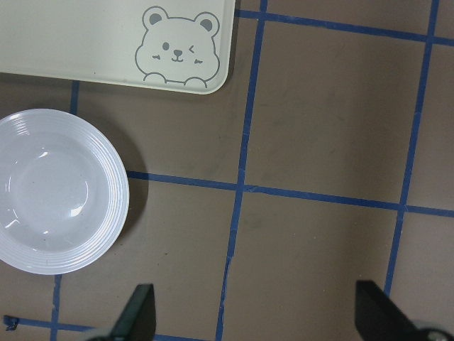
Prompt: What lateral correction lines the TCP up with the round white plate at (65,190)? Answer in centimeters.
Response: left by 24.2 cm

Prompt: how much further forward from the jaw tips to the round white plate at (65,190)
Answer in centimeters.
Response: 30.5 cm

